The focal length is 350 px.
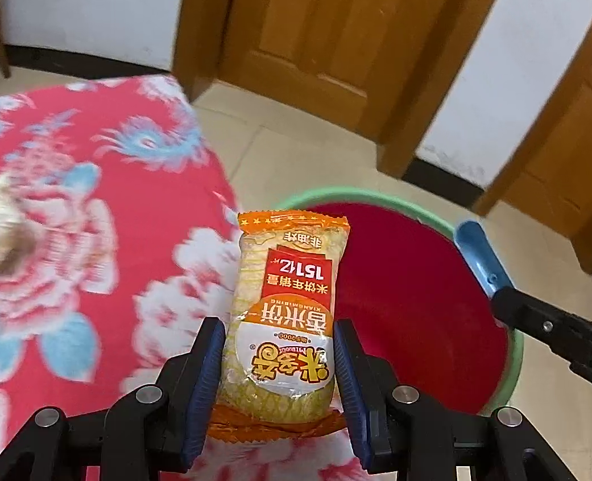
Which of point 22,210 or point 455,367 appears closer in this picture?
point 22,210

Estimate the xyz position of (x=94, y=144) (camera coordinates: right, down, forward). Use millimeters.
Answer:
(-163, -78, 244)

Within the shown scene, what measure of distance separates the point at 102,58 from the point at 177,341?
150.3 cm

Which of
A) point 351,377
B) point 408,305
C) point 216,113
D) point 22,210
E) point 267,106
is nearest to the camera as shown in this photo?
point 351,377

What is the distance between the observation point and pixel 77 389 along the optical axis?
5.33 inches

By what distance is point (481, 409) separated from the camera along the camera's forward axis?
0.703 ft

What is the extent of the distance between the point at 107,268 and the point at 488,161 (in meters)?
1.388

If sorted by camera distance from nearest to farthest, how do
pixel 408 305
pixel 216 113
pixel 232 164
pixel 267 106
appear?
pixel 408 305 < pixel 232 164 < pixel 216 113 < pixel 267 106

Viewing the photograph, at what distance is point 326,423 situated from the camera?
10.7 centimetres

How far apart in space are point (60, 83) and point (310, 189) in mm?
1205

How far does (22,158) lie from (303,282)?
0.248 metres

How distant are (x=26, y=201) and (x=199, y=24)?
1160 mm

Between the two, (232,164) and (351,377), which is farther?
(232,164)

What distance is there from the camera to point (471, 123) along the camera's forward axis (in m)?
1.120

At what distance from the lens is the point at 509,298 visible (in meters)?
0.161

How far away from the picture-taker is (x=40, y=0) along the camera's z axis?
0.957m

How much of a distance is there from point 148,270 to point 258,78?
1419 millimetres

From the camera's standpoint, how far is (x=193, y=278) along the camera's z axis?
7.74 inches

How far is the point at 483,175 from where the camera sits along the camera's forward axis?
1264 mm

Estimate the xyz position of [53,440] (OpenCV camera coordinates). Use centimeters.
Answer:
(-5.2, 4.4, 5.3)

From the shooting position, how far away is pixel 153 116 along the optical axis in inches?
11.27

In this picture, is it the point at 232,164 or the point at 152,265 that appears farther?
the point at 232,164

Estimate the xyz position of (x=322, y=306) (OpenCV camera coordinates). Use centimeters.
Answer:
(0.9, 2.3, 12.4)
